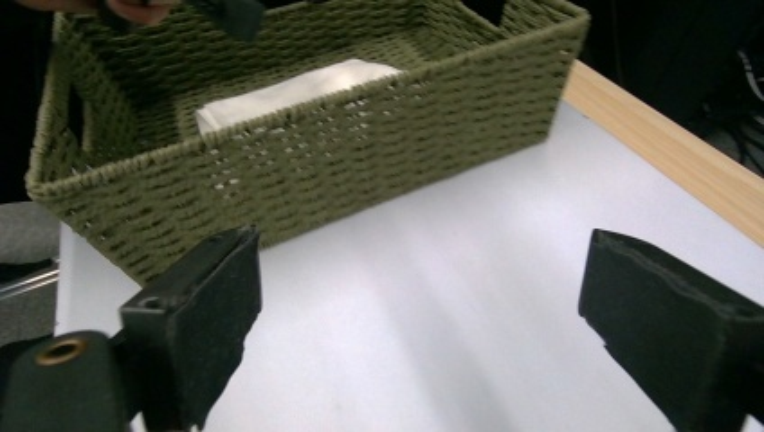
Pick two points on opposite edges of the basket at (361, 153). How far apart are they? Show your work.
Real span ≈ 38.6 cm
Edges: (35, 149), (548, 129)
Span in the image = sqrt((548 - 35)^2 + (149 - 129)^2) = 513 px
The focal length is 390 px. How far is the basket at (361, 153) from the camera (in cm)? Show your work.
Distance = focal length * real span / span in the image = 390 * 38.6 / 513 = 29.3 cm
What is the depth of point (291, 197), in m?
0.290
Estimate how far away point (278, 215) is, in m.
0.297
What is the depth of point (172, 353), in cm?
6.1
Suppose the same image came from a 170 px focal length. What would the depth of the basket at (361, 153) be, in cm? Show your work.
Distance = focal length * real span / span in the image = 170 * 38.6 / 513 = 12.8 cm
